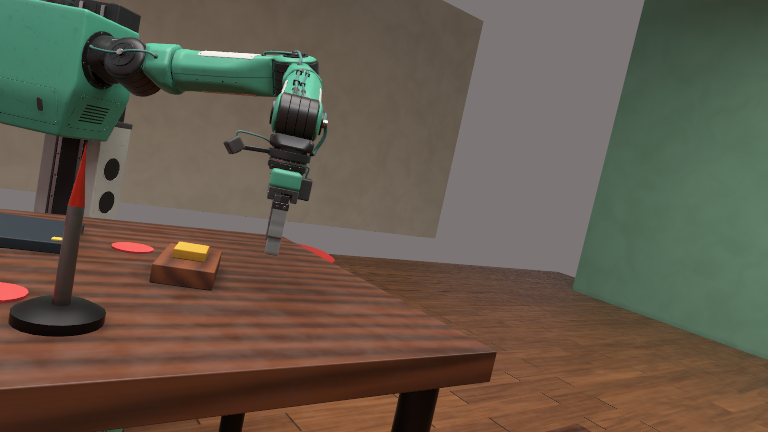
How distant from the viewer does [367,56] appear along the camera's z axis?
743.8 centimetres

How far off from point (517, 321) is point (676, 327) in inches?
93.46

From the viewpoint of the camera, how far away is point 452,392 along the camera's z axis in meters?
2.536

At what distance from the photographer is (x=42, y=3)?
1.178 m

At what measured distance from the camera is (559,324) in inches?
176.02

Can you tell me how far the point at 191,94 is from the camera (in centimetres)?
613.9

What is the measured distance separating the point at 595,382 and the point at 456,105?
618.5 centimetres

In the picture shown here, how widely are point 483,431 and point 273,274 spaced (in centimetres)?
160.3

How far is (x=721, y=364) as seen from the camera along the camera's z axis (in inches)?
168.19

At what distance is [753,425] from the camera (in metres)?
2.976

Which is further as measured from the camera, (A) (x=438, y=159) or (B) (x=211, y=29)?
(A) (x=438, y=159)

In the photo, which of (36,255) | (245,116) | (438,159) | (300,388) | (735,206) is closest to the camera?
(300,388)

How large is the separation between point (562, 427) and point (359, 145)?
584.7 centimetres

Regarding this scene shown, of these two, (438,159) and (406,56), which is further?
(438,159)

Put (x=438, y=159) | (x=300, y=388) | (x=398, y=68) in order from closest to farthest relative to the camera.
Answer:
(x=300, y=388) → (x=398, y=68) → (x=438, y=159)

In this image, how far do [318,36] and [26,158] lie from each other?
372.5 cm

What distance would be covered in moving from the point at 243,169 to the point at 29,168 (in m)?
2.297

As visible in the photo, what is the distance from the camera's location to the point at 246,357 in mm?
574

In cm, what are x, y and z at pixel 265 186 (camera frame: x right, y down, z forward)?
(-159.5, -39.7, 691.9)

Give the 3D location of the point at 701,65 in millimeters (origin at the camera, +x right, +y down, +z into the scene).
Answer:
(3446, -1633, 5579)

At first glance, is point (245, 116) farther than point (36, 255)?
Yes

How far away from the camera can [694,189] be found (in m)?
5.496

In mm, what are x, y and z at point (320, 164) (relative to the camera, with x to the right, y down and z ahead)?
(-907, -735, 7340)
